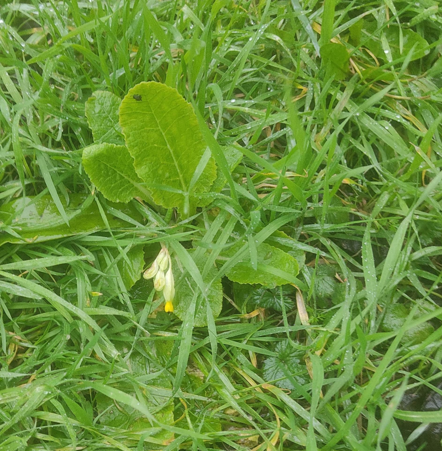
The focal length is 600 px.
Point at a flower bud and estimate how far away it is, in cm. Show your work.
Pixel: (169, 286)
Edge pixels: (169, 267), (172, 307)
Apparent size = sqrt((172 - 169)**2 + (307 - 267)**2) = 40 px
Actual size ~ 2.0 cm
Distance from the camera = focal length * actual size / apparent size = 600 * 2.0 / 40 = 30.0 cm
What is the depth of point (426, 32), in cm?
34.7
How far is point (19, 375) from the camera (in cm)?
30.6
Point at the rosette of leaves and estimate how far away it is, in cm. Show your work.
Pixel: (152, 149)
Edge pixels: (85, 108), (219, 191)
Apparent size = sqrt((219 - 85)**2 + (191 - 108)**2) = 158 px
Actual size ~ 7.9 cm
Distance from the camera = focal length * actual size / apparent size = 600 * 7.9 / 158 = 30.0 cm
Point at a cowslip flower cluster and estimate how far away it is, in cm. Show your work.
Pixel: (163, 277)
Edge pixels: (161, 248), (169, 311)
Apparent size = sqrt((169 - 161)**2 + (311 - 248)**2) = 64 px
Actual size ~ 3.2 cm
Distance from the camera = focal length * actual size / apparent size = 600 * 3.2 / 64 = 30.0 cm
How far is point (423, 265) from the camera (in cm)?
32.7
